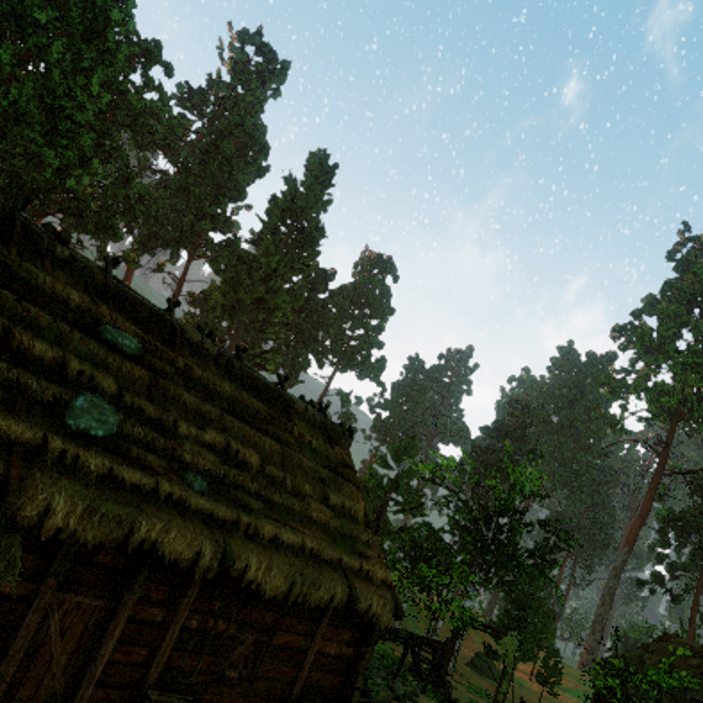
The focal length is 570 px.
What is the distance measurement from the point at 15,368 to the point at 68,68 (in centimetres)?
2922

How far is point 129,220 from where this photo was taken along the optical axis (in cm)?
4518

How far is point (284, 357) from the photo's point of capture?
197 feet

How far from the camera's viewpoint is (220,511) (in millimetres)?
10946

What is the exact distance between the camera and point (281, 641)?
1218 cm

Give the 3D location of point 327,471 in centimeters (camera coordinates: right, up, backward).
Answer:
(-66, -345, -1574)

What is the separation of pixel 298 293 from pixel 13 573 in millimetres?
48905

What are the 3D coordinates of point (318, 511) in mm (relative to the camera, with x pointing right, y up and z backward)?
(-821, -4090, -14064)

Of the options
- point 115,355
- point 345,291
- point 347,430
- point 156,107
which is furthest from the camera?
point 345,291

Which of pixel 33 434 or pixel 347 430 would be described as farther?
pixel 347 430

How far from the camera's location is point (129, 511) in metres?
9.14

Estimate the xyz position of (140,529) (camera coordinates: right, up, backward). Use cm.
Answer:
(-342, -293, -913)

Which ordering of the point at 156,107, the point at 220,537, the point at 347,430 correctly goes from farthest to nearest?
the point at 156,107
the point at 347,430
the point at 220,537

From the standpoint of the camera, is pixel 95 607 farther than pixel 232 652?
No

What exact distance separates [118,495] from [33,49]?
1194 inches

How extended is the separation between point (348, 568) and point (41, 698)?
6922 mm

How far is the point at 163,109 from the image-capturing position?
5188 cm

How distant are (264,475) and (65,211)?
32777 mm

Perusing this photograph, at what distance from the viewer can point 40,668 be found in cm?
874

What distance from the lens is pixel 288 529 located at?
1260 cm

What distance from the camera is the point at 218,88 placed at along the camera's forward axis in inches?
2369

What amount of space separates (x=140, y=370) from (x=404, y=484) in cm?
3395

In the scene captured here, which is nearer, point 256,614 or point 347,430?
point 256,614
